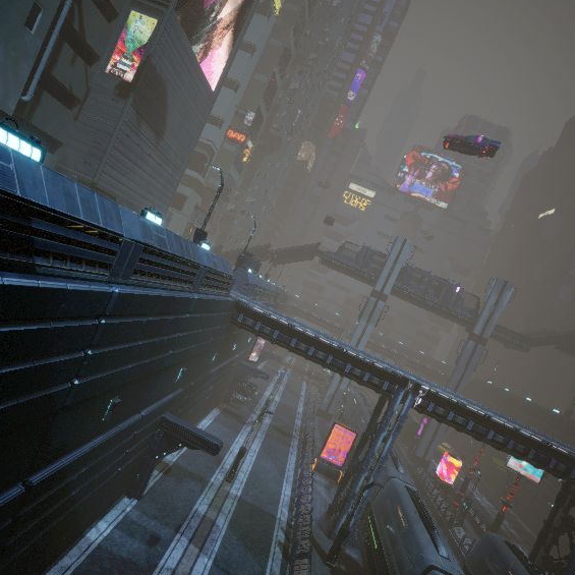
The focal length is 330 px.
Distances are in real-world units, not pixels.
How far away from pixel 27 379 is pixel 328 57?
8221 cm

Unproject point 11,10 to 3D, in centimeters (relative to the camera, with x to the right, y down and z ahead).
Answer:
(-1234, -1233, 1505)

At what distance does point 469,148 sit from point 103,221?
1220 inches

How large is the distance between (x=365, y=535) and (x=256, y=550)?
8124 millimetres

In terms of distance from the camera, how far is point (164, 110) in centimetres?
2477

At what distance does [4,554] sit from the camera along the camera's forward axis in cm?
896

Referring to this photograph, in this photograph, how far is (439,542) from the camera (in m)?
16.4

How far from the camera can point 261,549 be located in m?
17.8

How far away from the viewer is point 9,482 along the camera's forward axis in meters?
8.29

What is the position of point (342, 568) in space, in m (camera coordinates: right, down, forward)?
(3.31, 17.02, 18.99)

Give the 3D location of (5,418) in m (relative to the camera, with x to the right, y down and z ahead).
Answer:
(-6.21, 2.90, 7.01)

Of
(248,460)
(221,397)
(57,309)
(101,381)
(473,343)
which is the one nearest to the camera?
(57,309)

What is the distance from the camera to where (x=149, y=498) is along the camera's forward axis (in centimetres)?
1789

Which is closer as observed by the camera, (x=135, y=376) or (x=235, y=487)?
(x=135, y=376)

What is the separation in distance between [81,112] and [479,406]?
33332 millimetres

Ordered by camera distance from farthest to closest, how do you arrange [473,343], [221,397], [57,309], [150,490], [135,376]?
1. [473,343]
2. [221,397]
3. [150,490]
4. [135,376]
5. [57,309]

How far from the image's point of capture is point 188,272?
47.7 ft

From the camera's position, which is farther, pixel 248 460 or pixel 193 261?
pixel 248 460

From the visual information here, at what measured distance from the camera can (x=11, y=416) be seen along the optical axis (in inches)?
282

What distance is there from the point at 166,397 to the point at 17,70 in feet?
58.1

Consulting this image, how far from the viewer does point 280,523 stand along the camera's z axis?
2047 cm

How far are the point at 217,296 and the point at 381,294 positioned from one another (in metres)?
30.7

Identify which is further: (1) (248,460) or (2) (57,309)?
(1) (248,460)
